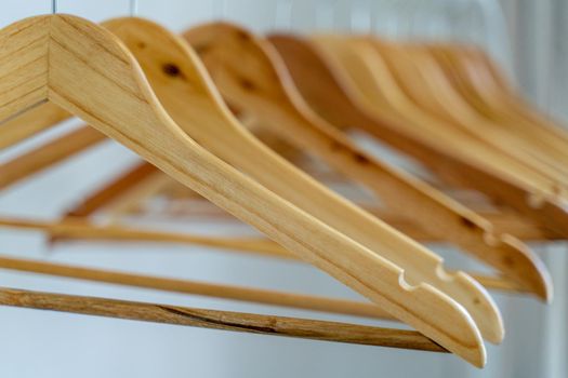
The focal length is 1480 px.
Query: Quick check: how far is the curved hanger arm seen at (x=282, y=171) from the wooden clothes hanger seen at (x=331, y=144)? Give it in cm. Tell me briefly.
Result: ~9.1 cm
